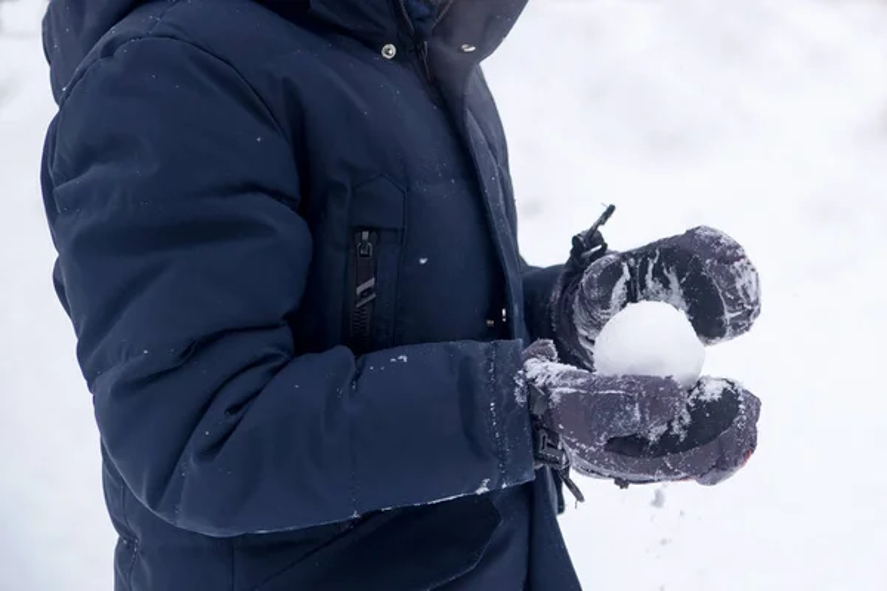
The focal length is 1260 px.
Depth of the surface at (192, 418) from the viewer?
The camera is 38 in from the surface at (192, 418).
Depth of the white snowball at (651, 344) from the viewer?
The camera is 43 in from the white snowball at (651, 344).
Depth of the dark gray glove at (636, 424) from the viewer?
The camera is 40 in from the dark gray glove at (636, 424).
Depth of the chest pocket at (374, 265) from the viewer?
The camera is 41 in from the chest pocket at (374, 265).
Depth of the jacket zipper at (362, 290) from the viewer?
The camera is 41 in from the jacket zipper at (362, 290).
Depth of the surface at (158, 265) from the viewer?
The camera is 37 in from the surface at (158, 265).
